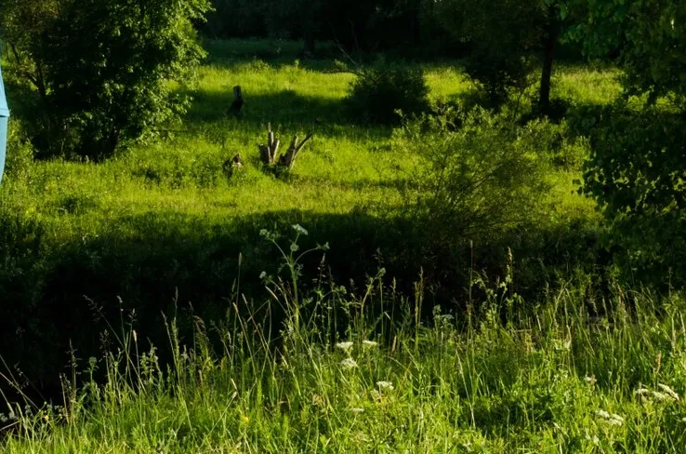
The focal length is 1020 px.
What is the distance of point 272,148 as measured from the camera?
88.0ft

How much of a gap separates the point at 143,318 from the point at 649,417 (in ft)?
48.7

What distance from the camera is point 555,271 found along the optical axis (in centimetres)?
1603

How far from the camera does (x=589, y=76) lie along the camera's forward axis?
40615mm

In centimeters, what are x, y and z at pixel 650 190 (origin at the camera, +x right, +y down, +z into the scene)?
(381, -50, 1326)

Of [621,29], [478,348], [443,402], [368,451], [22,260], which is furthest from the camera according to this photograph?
[22,260]

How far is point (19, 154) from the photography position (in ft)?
69.7

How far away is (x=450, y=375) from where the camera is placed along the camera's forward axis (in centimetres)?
572

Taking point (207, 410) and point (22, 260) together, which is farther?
point (22, 260)

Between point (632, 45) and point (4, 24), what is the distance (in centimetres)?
1512

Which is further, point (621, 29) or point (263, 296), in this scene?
point (263, 296)

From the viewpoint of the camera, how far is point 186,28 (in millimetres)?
24423

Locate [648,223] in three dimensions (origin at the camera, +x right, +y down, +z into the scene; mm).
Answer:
(3648, -80, 12823)

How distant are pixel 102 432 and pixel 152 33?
18999 mm

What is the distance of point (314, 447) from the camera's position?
4492 mm

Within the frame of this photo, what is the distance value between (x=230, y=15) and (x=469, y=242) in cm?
4160

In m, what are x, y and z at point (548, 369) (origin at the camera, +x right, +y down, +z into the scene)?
(1.01, 0.69, 5.36)

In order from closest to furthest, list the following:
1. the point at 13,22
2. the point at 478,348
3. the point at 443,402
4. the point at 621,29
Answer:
1. the point at 443,402
2. the point at 478,348
3. the point at 621,29
4. the point at 13,22

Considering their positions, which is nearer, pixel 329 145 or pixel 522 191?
pixel 522 191

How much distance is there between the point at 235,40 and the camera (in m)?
54.9

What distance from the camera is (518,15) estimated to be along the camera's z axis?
32.0 meters

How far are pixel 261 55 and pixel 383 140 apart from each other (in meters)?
20.0

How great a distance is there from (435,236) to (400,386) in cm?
1548
